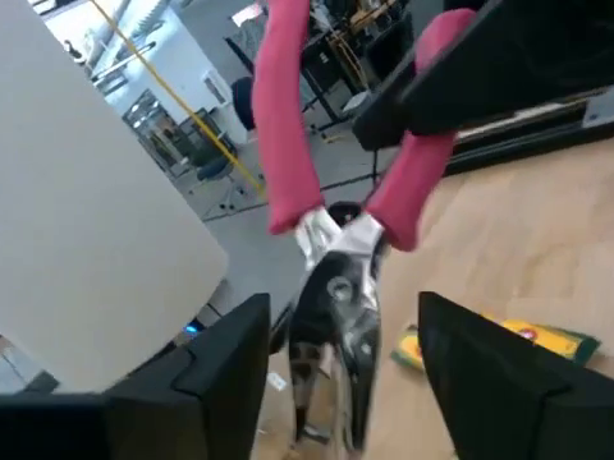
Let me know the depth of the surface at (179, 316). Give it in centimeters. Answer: Maybe 27.5 cm.
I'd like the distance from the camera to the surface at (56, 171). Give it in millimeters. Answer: It's about 238 mm away.
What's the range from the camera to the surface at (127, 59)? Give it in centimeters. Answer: Approximately 440.3 cm.
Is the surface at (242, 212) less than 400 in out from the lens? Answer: Yes.
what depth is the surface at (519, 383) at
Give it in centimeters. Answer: Estimated at 6.3 cm.
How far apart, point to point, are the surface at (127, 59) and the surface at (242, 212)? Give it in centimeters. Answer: ~205.0 cm
